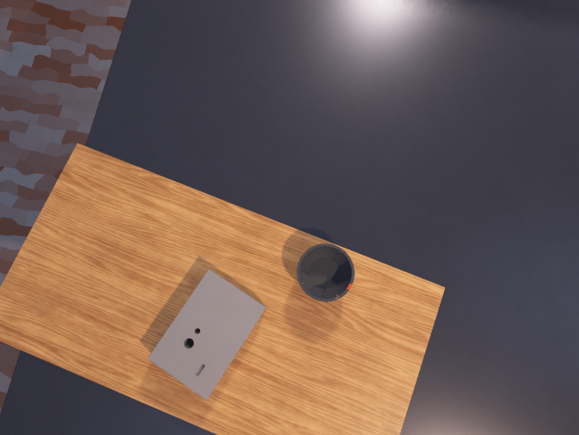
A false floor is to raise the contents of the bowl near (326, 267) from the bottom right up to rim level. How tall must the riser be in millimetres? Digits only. 28
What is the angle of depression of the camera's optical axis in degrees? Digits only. 79
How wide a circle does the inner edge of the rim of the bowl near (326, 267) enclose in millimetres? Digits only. 80
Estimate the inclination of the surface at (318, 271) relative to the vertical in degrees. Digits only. 90
